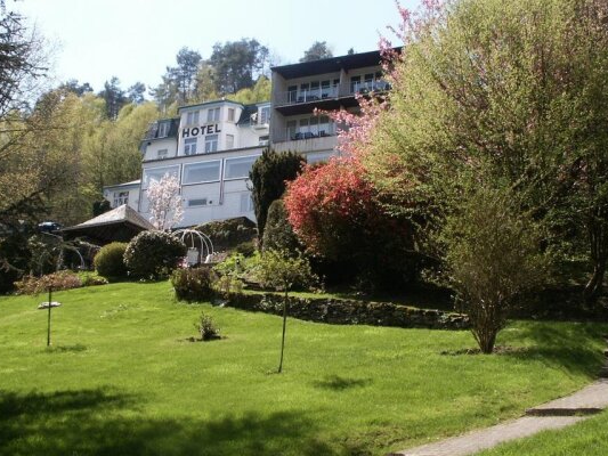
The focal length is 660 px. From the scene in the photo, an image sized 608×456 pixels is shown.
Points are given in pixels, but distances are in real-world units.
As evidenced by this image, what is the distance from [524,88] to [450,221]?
17.3ft

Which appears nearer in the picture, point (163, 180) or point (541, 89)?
point (541, 89)

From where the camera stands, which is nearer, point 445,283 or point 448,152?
point 445,283

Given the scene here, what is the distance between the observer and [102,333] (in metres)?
15.4

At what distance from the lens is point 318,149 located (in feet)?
135

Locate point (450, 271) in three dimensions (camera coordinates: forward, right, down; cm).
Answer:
(1200, 264, 79)

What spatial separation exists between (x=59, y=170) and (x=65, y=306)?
1673 centimetres

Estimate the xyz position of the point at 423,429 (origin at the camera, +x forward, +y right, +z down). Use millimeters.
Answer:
(7312, 1320, 2221)

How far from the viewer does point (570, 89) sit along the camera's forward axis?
1484 cm

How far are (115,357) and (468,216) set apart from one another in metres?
6.72

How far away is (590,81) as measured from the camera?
47.7 ft

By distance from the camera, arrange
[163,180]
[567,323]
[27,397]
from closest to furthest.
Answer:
[27,397] → [567,323] → [163,180]

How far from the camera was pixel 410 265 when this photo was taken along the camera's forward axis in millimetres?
16688

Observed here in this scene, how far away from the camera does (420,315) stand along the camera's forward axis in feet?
48.9

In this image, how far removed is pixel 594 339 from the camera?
12.8 metres

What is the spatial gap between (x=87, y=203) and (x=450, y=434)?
55.2 metres

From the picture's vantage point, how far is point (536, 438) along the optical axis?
6.52 meters

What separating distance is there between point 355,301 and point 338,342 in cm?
321

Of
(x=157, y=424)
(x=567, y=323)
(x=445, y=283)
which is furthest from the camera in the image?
(x=567, y=323)

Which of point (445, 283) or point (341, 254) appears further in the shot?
point (341, 254)

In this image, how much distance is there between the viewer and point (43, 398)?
29.0 feet

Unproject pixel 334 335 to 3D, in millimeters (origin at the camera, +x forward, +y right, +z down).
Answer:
(13746, 639, 2246)

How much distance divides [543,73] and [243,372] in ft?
33.5
